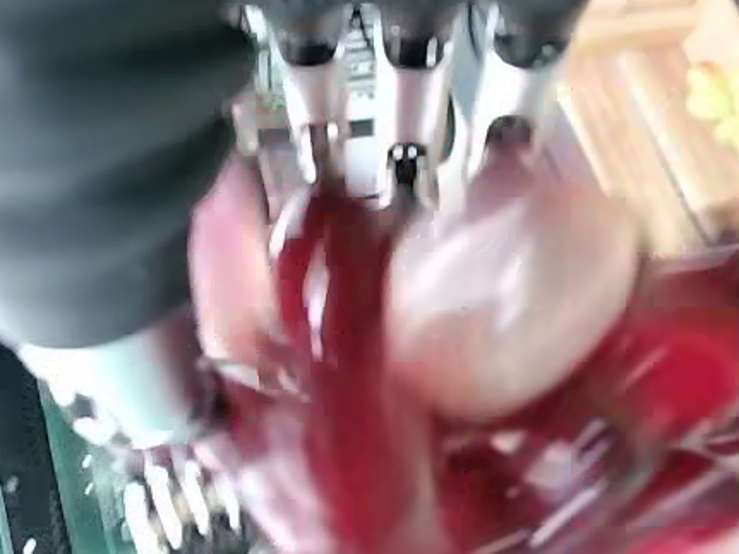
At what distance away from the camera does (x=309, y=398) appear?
112 millimetres

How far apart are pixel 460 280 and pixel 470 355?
1.5 centimetres

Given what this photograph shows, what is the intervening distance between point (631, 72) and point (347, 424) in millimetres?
558

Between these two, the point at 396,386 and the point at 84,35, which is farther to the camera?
the point at 396,386

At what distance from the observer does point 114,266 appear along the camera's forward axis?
66mm

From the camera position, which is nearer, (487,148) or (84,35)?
(84,35)

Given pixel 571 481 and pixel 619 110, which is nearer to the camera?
pixel 571 481

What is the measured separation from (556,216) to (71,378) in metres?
0.089

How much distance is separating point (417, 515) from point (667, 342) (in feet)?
0.217

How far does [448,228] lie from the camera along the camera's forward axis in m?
0.110

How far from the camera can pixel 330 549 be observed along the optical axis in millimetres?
110

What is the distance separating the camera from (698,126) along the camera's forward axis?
528 mm

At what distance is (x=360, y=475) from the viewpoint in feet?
0.358

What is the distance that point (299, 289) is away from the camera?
4.53 inches

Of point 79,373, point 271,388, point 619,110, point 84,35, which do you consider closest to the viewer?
point 84,35

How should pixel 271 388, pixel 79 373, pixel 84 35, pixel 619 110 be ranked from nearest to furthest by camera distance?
pixel 84 35, pixel 79 373, pixel 271 388, pixel 619 110

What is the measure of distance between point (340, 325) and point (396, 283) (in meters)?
0.015

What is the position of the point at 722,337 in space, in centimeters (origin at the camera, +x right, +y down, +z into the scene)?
(7.7, 1.3, 12.5)

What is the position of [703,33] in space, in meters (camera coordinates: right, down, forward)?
(0.301, -0.219, 0.531)

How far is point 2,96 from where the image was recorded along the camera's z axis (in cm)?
4.5

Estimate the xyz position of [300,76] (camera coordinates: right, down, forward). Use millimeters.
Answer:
(-16, -45, 124)

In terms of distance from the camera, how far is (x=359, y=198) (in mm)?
122

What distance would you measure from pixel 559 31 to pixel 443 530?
0.322ft
